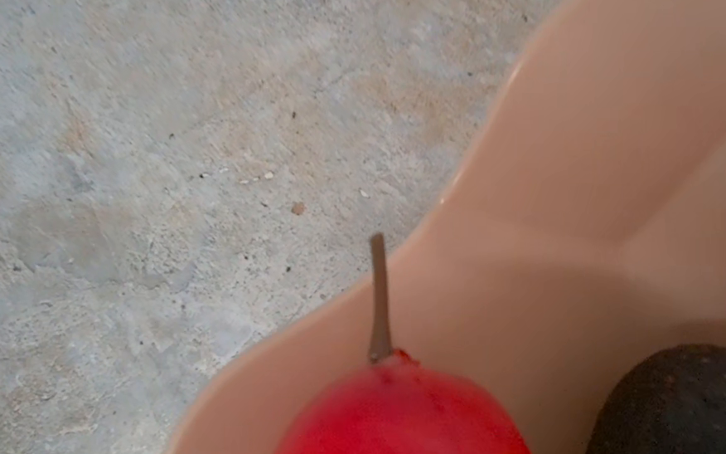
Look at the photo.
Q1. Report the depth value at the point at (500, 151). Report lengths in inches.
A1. Depth: 3.7 inches.

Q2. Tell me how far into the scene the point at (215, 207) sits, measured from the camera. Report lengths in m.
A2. Around 0.166 metres.

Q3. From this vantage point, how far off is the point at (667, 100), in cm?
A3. Maybe 9.2 centimetres.

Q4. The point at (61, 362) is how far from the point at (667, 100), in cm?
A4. I'd say 16.7 centimetres.

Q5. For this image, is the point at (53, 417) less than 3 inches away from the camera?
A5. No.

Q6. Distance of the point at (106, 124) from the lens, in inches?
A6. Around 6.9 inches.

